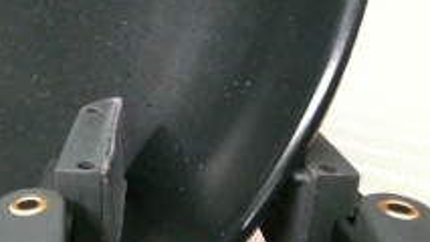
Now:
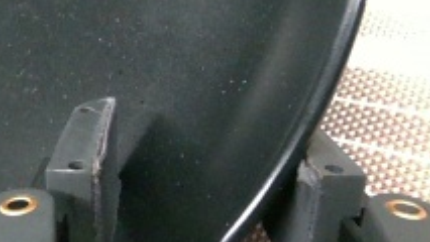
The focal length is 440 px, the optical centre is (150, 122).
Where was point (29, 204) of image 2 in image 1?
on the gripper
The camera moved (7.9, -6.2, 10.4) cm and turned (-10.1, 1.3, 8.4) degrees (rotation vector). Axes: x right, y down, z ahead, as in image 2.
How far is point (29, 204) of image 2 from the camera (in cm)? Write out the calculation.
Same point in image 1: it moves with the camera, so can't triangulate
Depth ≈ 6.8 cm
